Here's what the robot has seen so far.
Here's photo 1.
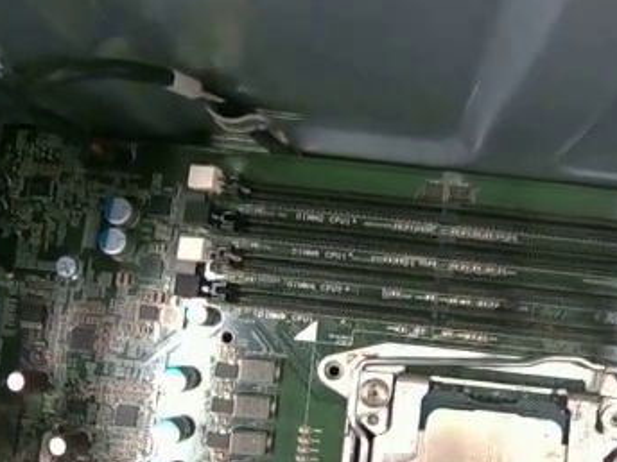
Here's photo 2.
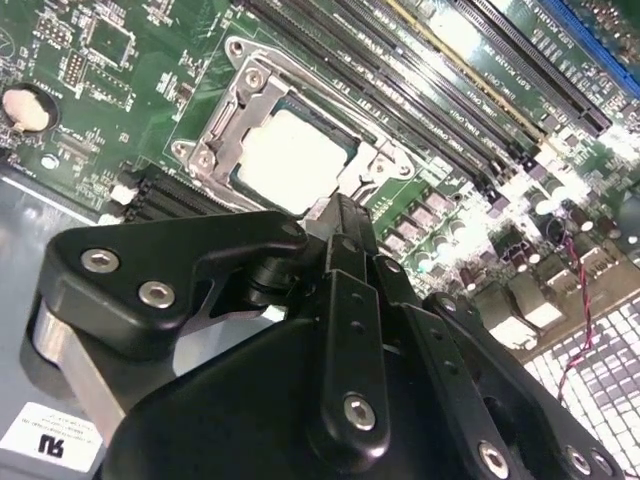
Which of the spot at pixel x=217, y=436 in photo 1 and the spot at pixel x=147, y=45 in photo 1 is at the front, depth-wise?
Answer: the spot at pixel x=147, y=45 in photo 1
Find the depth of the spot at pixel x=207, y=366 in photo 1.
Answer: 213 mm
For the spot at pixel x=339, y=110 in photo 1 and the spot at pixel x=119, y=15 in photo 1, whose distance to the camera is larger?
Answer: the spot at pixel x=339, y=110 in photo 1
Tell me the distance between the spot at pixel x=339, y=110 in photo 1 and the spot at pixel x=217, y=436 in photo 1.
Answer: 100 mm
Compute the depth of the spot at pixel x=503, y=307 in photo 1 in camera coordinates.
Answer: 206 mm
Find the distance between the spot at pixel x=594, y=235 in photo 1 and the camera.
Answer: 205 mm
